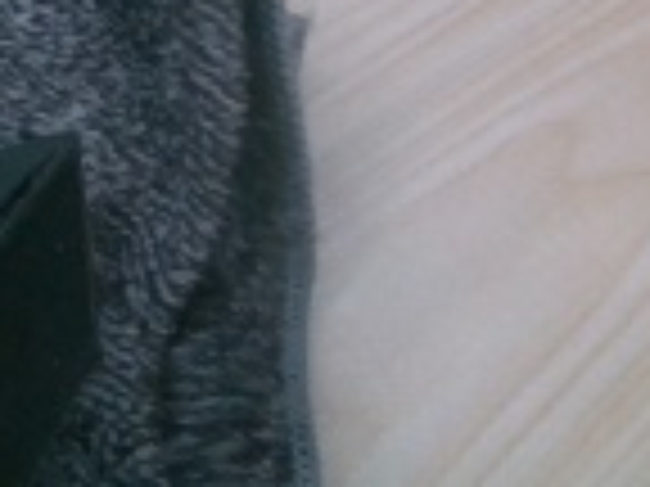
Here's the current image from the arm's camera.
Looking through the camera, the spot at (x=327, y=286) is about 179 millimetres away.
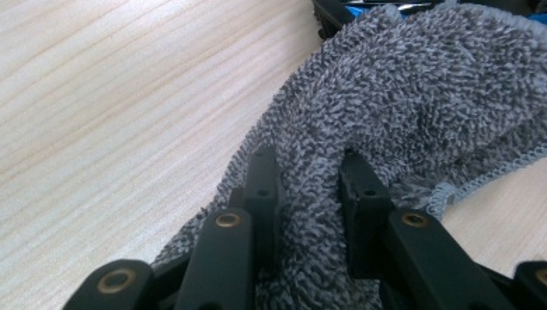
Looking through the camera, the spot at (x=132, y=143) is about 132 millimetres away.
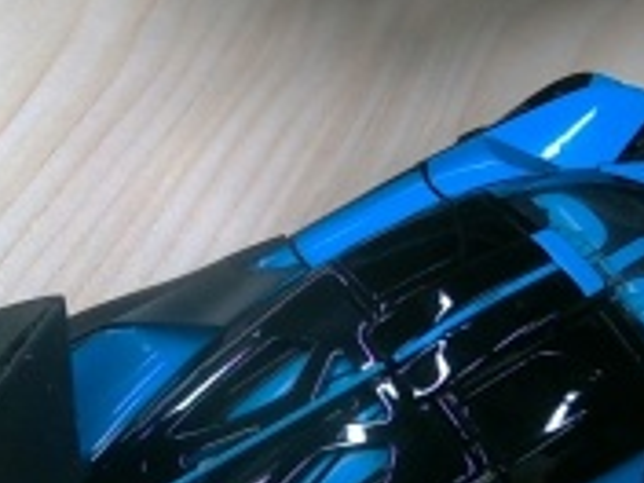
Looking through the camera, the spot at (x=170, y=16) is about 187 millimetres away.
